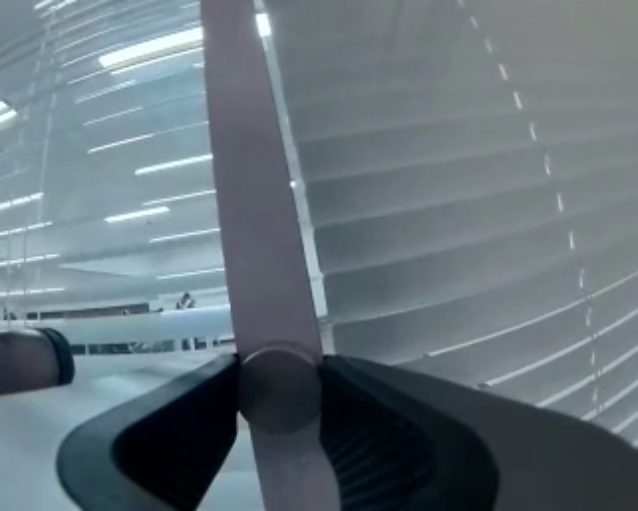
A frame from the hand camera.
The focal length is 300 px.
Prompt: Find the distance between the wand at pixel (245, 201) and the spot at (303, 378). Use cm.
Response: 6.6 cm

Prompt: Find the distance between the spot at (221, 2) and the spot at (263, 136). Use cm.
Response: 7.8 cm

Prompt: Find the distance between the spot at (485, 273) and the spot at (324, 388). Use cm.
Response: 12.1 cm

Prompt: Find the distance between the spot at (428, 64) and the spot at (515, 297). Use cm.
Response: 16.6 cm

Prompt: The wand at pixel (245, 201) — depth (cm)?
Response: 10.6 cm

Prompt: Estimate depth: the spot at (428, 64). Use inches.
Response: 7.3 in

